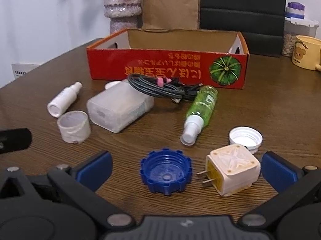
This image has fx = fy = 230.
closer: the cream plug adapter at [233, 168] or the yellow mug at [310, 55] = the cream plug adapter
the blue cap at [165, 170] width, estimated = 52mm
the cream plug adapter at [233, 168] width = 59mm
